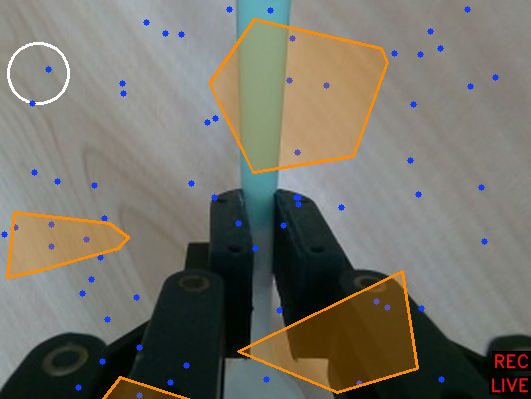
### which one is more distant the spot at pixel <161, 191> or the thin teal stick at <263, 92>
The spot at pixel <161, 191> is further away.

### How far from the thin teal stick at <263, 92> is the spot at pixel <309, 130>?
Just about 7.9 cm.

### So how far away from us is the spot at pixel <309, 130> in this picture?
15.9 cm.

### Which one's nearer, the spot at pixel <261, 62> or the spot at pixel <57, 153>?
The spot at pixel <261, 62> is nearer.

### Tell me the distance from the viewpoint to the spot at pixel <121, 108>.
15.2 cm, roughly.

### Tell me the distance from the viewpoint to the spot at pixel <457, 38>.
Roughly 16.7 cm from the viewpoint.

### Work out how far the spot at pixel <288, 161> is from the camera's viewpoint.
Somewhere near 15.8 cm.

